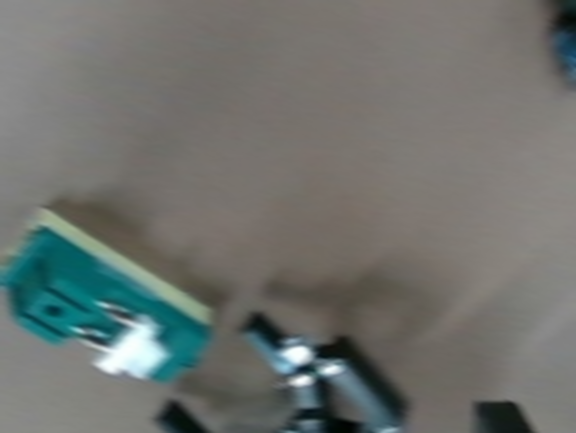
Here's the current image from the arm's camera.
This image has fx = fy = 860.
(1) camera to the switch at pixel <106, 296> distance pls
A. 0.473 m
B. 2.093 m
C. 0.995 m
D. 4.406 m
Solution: A
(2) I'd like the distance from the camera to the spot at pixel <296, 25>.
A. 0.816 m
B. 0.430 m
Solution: B
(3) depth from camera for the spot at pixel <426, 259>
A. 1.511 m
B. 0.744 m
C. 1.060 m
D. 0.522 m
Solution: D
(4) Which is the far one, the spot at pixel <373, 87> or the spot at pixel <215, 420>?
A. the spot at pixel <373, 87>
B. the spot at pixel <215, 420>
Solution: B
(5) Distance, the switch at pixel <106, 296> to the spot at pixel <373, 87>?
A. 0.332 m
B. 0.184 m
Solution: B
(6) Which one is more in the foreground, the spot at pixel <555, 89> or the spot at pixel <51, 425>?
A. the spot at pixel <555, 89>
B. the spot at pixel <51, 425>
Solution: A
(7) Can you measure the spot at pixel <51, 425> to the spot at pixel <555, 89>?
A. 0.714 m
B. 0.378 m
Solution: B
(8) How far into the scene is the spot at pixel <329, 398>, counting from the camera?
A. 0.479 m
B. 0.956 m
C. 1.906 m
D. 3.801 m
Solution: A
